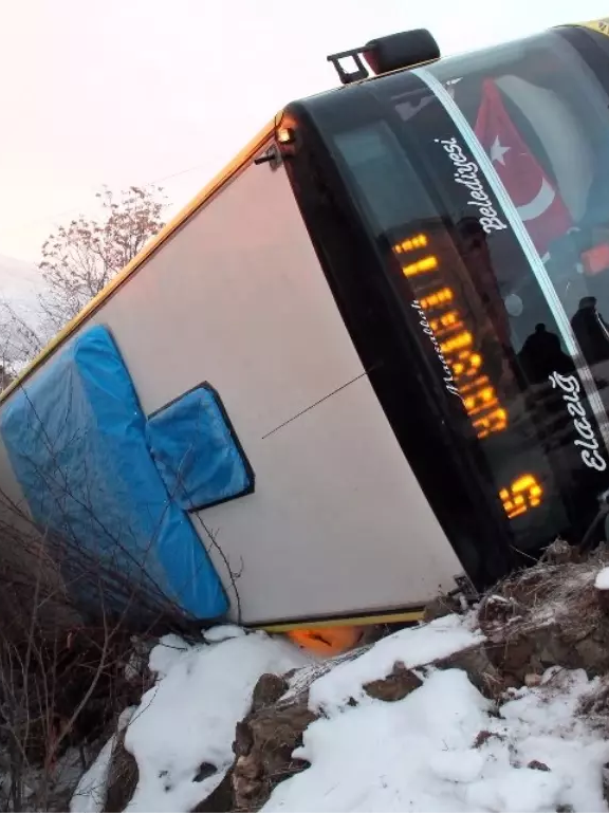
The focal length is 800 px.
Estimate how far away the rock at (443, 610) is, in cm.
294.9
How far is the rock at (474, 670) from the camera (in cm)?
258.7
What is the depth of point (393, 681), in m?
2.63
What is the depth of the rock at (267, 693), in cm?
318.9
